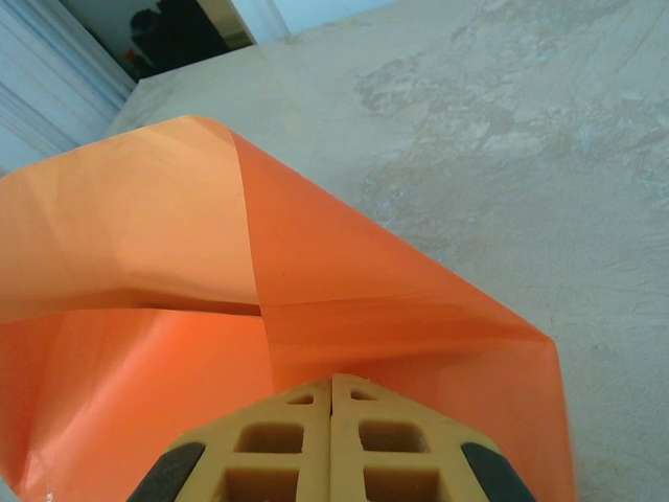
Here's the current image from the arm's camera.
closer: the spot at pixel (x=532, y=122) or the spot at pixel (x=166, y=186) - the spot at pixel (x=166, y=186)
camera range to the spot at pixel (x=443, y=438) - 6.6 centimetres
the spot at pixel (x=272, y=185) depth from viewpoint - 9.6 centimetres
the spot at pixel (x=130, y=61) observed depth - 72.7 centimetres
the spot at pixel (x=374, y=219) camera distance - 32.6 centimetres
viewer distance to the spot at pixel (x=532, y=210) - 27.3 centimetres
